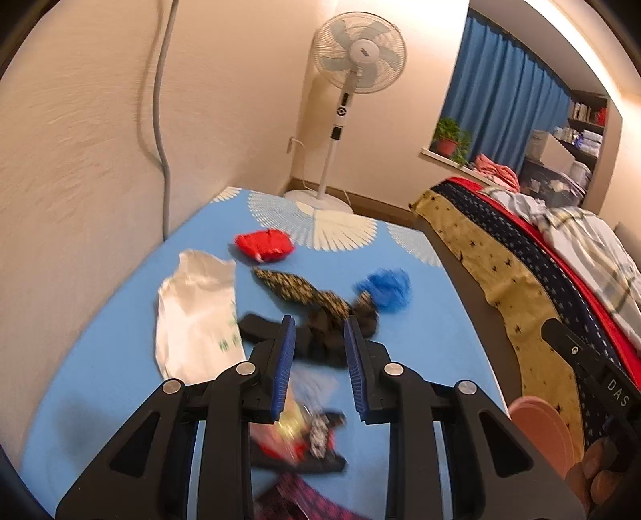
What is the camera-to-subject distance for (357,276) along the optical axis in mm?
360

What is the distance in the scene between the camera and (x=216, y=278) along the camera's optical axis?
0.236 metres

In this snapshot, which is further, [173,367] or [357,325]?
[173,367]

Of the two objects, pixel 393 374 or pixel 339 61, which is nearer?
pixel 393 374

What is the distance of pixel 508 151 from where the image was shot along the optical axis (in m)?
1.722

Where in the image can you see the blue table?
(100,360)

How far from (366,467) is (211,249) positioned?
31.2cm

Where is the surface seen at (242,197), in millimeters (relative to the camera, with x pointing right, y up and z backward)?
(-161, 132, -475)

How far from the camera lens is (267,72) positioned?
18.44 inches

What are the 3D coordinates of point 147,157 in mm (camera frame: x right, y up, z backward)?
(-197, 119, -211)

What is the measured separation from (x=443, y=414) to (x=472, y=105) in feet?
8.139

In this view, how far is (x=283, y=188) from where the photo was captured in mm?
1300

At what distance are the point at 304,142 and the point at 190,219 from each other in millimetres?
1185

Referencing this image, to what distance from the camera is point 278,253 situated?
332 millimetres

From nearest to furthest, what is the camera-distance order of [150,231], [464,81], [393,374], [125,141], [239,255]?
1. [393,374]
2. [125,141]
3. [150,231]
4. [239,255]
5. [464,81]

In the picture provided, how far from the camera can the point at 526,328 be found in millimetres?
388

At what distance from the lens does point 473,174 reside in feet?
4.487

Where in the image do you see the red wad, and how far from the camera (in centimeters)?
[264, 246], 32.5 centimeters

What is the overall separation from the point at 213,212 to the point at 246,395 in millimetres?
387
